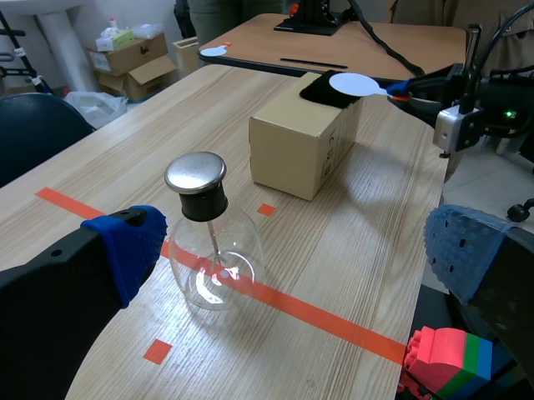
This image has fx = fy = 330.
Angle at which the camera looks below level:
43 deg
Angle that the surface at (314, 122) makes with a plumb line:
89 deg
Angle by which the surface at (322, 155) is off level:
90 deg
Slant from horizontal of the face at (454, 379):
86 deg
